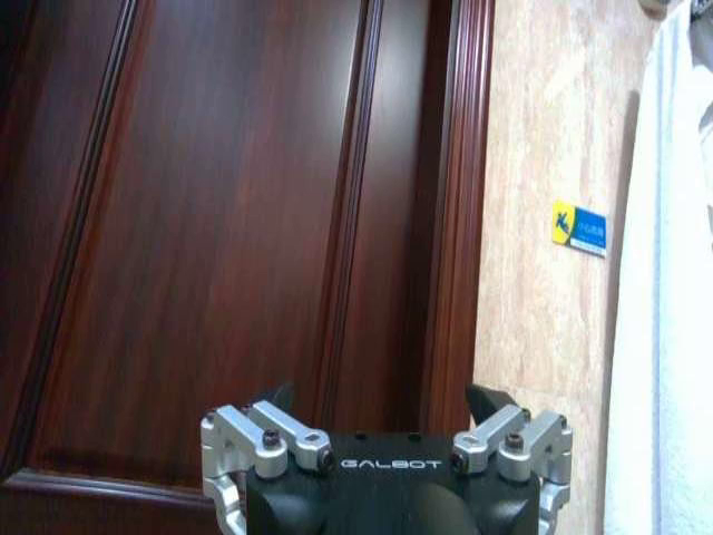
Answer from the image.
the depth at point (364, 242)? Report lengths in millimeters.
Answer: 673mm
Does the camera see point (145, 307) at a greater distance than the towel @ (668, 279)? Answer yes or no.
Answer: No
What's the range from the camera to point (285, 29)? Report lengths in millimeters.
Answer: 695mm
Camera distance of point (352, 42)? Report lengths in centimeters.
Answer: 72.7cm
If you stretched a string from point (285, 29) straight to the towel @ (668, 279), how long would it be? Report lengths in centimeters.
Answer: 84.0cm
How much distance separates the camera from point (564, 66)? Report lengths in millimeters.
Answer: 721mm
